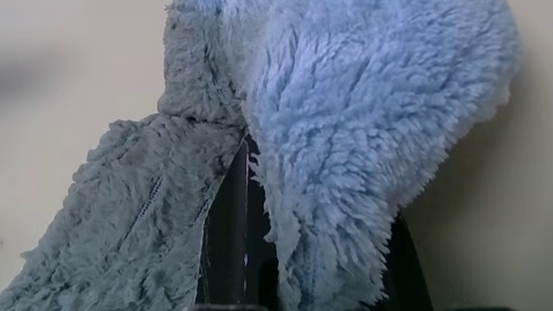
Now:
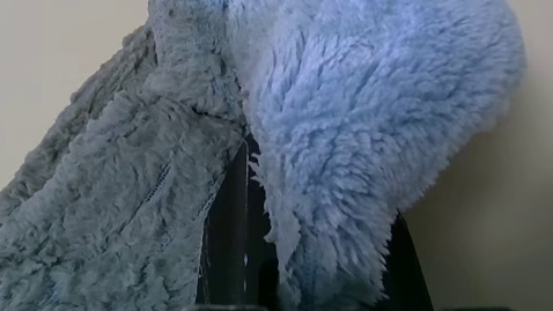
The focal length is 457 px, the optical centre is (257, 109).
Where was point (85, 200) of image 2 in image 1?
moved
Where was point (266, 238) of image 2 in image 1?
on the gripper
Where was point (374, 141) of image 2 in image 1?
moved
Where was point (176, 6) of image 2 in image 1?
moved
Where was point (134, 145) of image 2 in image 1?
moved
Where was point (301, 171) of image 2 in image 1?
moved
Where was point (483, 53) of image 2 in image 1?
moved
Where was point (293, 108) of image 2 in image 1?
moved
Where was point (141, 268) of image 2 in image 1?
moved
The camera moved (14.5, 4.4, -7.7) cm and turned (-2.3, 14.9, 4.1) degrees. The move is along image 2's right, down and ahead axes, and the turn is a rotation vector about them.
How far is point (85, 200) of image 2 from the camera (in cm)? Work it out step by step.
In image 1: it moved, so can't triangulate
Depth: about 10.2 cm
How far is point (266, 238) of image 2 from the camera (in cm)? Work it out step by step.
In image 1: it moves with the camera, so can't triangulate
Depth: about 7.5 cm
